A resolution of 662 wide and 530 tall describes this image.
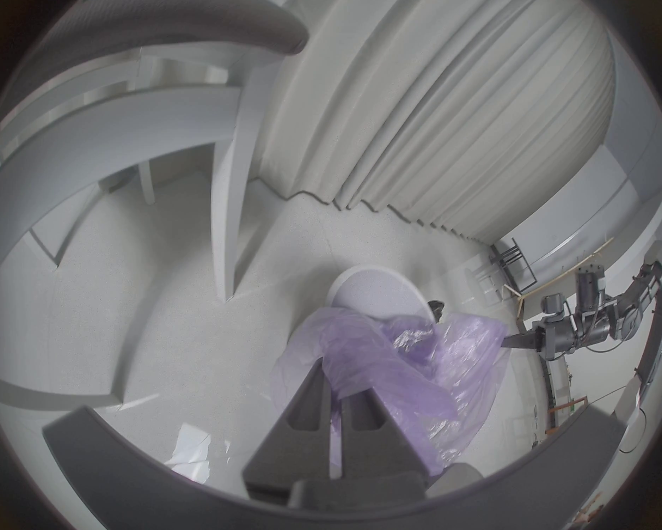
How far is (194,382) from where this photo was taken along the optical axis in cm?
25.9

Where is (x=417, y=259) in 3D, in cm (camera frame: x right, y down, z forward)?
(43.7, -2.6, 87.6)

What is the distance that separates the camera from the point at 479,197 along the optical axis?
3.365 feet

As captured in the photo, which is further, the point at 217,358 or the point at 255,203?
the point at 255,203

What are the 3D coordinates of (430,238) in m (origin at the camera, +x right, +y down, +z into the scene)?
(0.675, -0.180, 1.136)

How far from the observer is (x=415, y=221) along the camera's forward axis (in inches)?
44.86

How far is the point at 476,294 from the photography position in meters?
1.110

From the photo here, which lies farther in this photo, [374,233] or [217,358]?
[374,233]

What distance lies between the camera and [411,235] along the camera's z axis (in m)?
0.990

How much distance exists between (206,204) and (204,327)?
0.357 m

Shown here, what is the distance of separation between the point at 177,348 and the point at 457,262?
5.058 feet

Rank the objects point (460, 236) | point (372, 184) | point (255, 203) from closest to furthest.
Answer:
point (255, 203) → point (372, 184) → point (460, 236)

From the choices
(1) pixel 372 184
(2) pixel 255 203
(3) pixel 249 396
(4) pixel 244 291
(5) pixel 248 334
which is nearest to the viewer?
(3) pixel 249 396

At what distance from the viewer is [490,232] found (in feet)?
5.977

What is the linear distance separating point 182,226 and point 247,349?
14.06 inches

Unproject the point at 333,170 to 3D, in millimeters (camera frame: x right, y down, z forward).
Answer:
(10, -335, 604)

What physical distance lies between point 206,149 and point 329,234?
1.628 feet

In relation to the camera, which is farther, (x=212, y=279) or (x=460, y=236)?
(x=460, y=236)

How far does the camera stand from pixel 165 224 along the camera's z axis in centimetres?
37.1

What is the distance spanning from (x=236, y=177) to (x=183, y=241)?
0.369 meters

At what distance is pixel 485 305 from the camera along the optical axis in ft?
3.678

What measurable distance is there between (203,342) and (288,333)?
0.185m

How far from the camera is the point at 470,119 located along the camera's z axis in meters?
0.533
